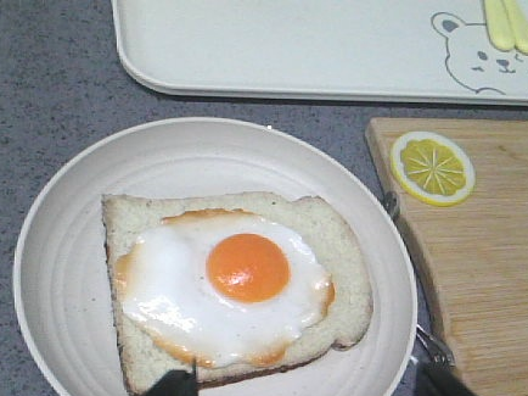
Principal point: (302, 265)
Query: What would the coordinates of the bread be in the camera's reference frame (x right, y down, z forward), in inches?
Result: -3.5, -1.0, 11.9
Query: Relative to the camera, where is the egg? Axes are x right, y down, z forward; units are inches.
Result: -1.5, 0.4, 11.5
